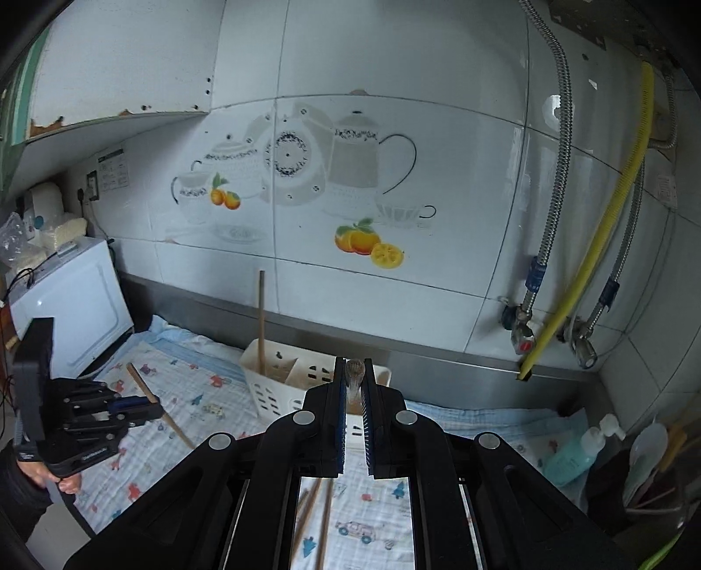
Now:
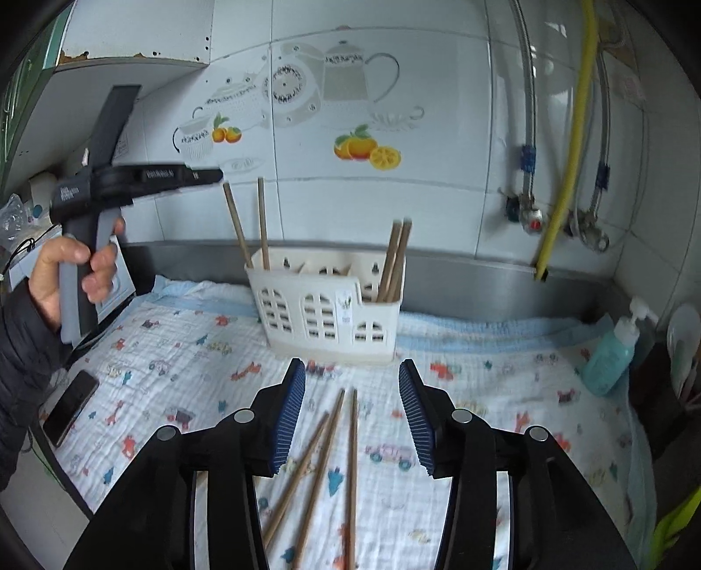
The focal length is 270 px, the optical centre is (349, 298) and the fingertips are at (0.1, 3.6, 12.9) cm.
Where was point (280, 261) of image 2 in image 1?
[274, 353]
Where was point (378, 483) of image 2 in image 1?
[343, 552]
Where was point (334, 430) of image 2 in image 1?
[312, 506]
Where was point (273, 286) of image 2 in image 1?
[265, 385]
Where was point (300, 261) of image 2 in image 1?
[292, 356]
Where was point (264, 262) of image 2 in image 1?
[259, 351]
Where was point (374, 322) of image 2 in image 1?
[354, 425]
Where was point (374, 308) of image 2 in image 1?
[355, 417]
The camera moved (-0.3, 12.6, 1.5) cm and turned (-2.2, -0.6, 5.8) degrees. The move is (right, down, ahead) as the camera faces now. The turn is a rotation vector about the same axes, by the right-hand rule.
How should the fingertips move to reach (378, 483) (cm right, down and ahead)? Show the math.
In image 1: (343, 552)
Lens distortion: too large to triangulate
Depth by eye: about 22.9 cm
Right of the camera: about 3.0 cm
Down from the camera: about 19.0 cm
From the fingertips = (right, down, depth) - fingertips = (3.0, 19.0, 22.9) - (0.1, 3.6, 12.9) = (2.9, 15.4, 10.0) cm
Between the fingers? no
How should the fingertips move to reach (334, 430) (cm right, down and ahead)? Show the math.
In image 1: (312, 506)
Lens distortion: too large to triangulate
Depth by eye: about 28.1 cm
Right of the camera: about -1.7 cm
Down from the camera: about 15.0 cm
From the fingertips = (right, down, depth) - fingertips = (-1.7, 15.0, 28.1) - (0.1, 3.6, 12.9) = (-1.8, 11.4, 15.2) cm
Between the fingers? no
